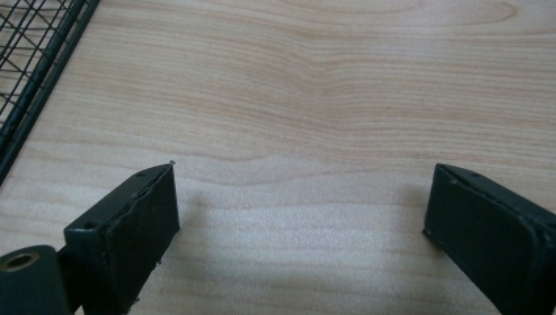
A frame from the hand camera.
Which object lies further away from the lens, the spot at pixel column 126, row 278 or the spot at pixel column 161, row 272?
the spot at pixel column 161, row 272
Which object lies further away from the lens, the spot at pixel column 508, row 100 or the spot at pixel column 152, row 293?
the spot at pixel column 508, row 100
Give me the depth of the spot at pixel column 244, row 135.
about 11.3 cm
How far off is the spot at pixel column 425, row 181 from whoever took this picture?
about 10.4 cm
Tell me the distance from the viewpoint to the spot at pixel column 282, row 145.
about 11.1 cm
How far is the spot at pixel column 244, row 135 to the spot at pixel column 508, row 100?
about 10.8 cm
